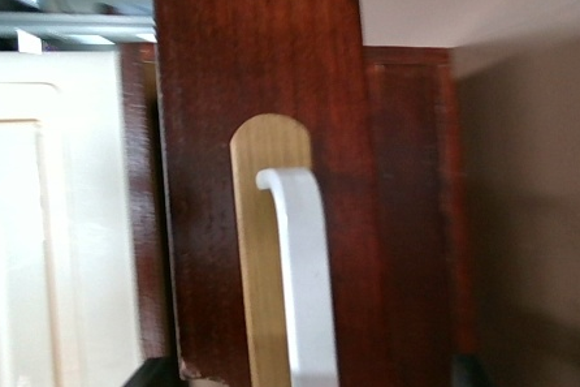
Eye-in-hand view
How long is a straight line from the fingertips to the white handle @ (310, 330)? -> Around 0.013 m, I'd say.
